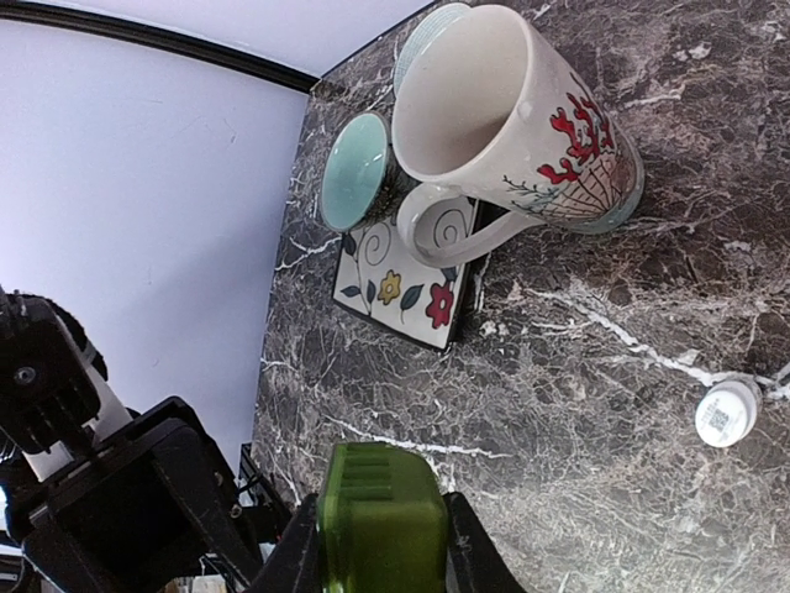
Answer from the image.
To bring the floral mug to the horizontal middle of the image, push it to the left.
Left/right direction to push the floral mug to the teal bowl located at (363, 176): left.
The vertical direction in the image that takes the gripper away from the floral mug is down.
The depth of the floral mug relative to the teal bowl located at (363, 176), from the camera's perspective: closer.
